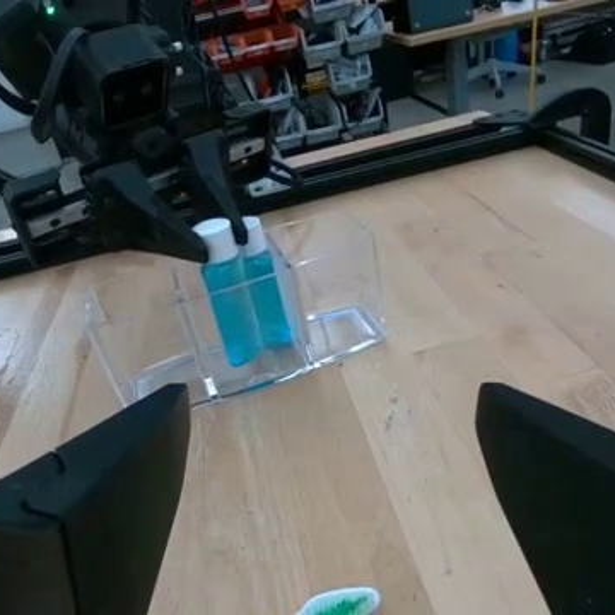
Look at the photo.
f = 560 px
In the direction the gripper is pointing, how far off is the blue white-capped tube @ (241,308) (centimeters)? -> 21.7
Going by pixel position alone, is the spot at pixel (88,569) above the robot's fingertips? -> no
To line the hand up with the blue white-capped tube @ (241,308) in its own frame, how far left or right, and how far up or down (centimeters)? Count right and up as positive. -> -3.4, -6.0
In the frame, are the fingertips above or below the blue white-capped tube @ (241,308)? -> below
